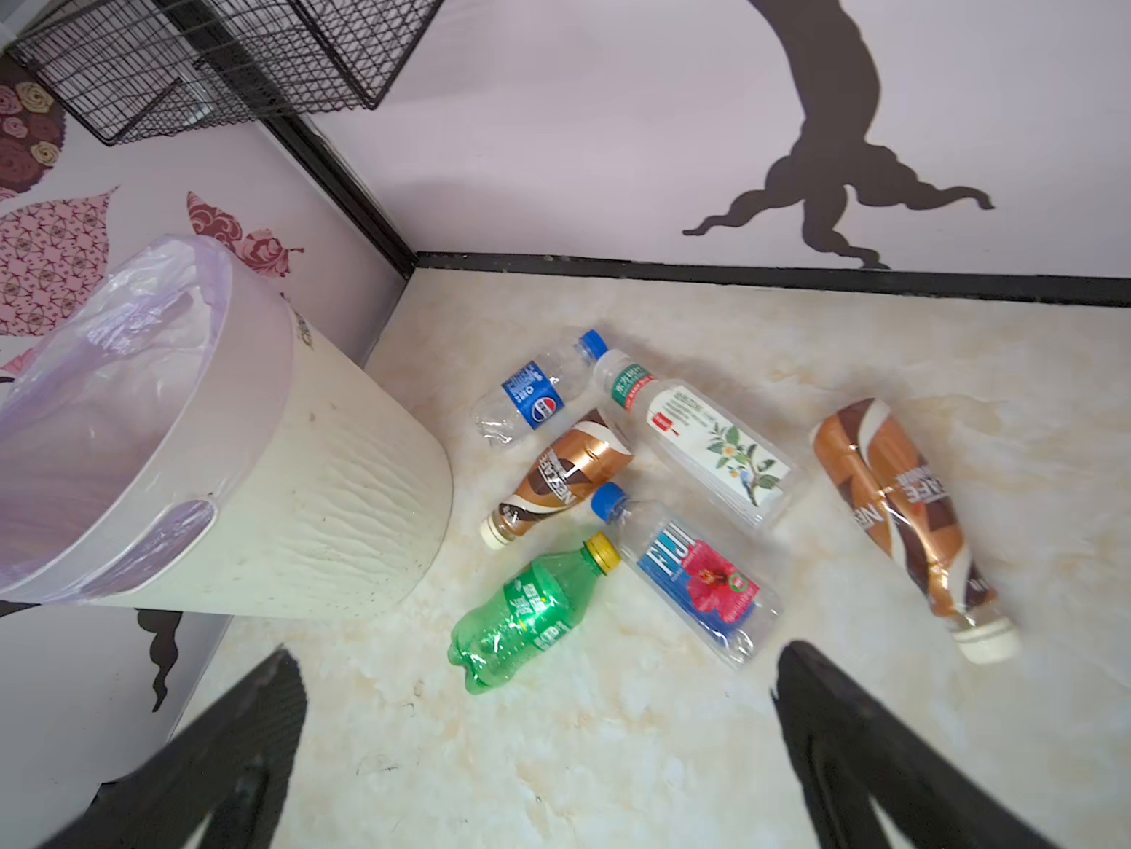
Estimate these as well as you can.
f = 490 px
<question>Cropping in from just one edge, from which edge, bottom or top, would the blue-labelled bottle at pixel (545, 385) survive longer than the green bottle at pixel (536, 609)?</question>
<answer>bottom</answer>
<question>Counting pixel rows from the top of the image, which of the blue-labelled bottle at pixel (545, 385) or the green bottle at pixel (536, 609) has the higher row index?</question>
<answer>the green bottle</answer>
